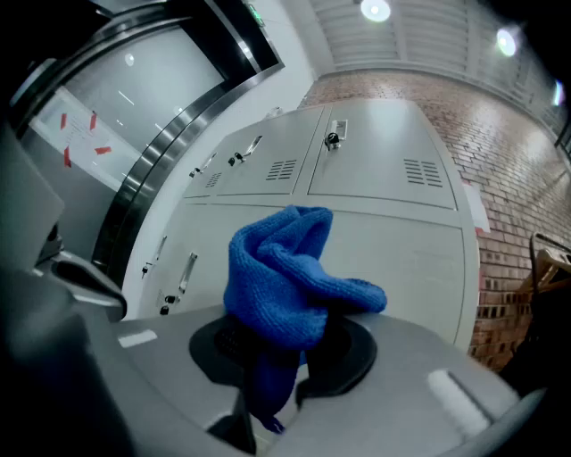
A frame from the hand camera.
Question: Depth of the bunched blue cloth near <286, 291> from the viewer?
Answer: 6.3 centimeters

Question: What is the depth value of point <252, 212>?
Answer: 28.0 centimeters

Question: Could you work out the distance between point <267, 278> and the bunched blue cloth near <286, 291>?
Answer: 1.2 centimeters

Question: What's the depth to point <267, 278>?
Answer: 6.2 centimeters

